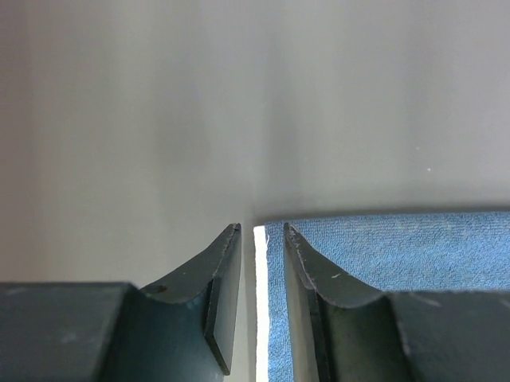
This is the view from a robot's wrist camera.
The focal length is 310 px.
claw tip to the blue towel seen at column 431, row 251 distance (meters) ... 0.117
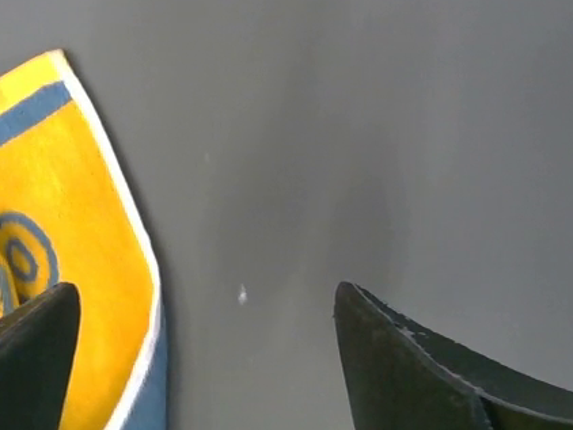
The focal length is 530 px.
claw tip to the towel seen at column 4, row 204 distance (meters) ... 0.139
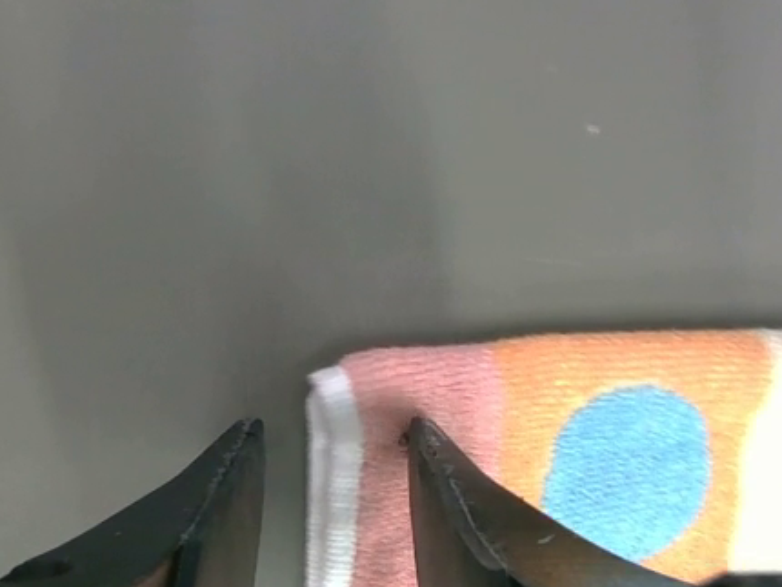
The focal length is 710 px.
claw tip to the towel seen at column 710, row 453 distance (meters) ... 0.088
